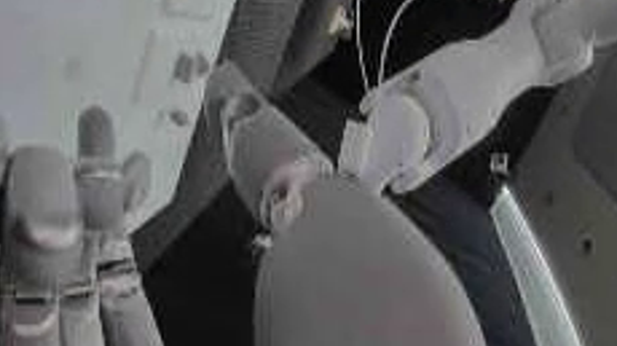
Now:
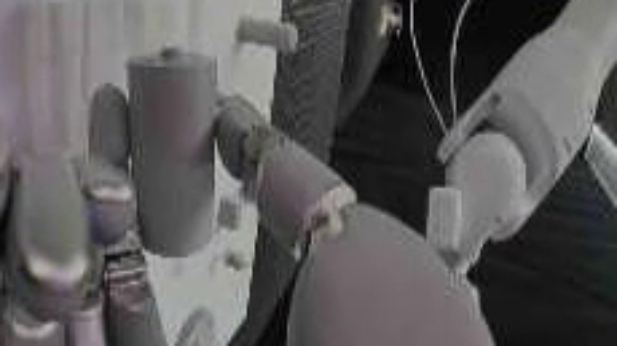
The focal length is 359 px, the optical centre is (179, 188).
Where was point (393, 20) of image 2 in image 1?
[343, 23]
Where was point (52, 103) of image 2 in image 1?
out of view
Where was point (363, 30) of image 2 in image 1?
[314, 19]
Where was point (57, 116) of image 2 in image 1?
out of view
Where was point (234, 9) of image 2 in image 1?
out of view
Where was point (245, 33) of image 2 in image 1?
out of view
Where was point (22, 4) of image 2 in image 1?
out of view
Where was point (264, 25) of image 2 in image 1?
out of view
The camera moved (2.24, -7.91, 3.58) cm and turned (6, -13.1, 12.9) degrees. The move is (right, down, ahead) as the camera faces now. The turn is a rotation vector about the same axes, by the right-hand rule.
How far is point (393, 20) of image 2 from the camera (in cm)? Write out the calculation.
Same point in image 1: (343, 23)
Lens distortion: too large to triangulate
Depth: about 147.8 cm
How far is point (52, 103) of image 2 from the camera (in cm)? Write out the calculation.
Same point in image 1: out of view, so can't triangulate
Depth: about 14.6 cm
